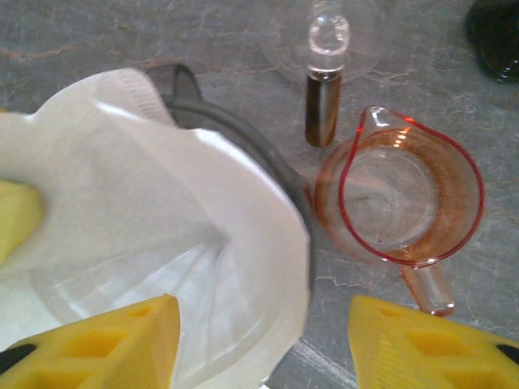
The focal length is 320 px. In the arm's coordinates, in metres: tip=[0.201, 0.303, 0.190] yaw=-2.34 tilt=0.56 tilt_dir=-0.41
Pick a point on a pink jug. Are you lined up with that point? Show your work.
Pink jug: pixel (397, 194)
Where the gripper would land: (308, 248)
Offset right in the image ≈ 0.071 m
Offset up in the image ≈ 0.044 m
Image right, in the arm's axes = (cos(yaw), sin(yaw)) = (cos(-2.34), sin(-2.34)) = (-0.696, -0.718)
Image up, in the arm's axes = (-sin(yaw), cos(yaw)) = (0.718, -0.696)
Move = offset right * image right + offset up * image up = 0.071 * (-0.696, -0.718) + 0.044 * (0.718, -0.696) = (-0.018, -0.082) m
New position = tip + move = (0.201, 0.303) + (-0.018, -0.082) = (0.183, 0.221) m
Distance to move = sqrt((-0.018)^2 + (-0.082)^2) = 0.084 m
Lined up (within 0.02 m)? 0.084 >= 0.02, so no
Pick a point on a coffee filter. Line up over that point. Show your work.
Coffee filter: pixel (162, 203)
Where the gripper would land: (308, 248)
Offset right in the image ≈ -0.040 m
Offset up in the image ≈ 0.032 m
Image right, in the arm's axes = (cos(yaw), sin(yaw)) = (cos(-2.34), sin(-2.34)) = (-0.696, -0.718)
Image up, in the arm's axes = (-sin(yaw), cos(yaw)) = (0.718, -0.696)
Move = offset right * image right + offset up * image up = -0.040 * (-0.696, -0.718) + 0.032 * (0.718, -0.696) = (0.051, 0.006) m
New position = tip + move = (0.201, 0.303) + (0.051, 0.006) = (0.252, 0.309) m
Distance to move = sqrt(0.051^2 + 0.006^2) = 0.051 m
Lined up to begin with (within 0.02 m)? 0.051 >= 0.02, so no
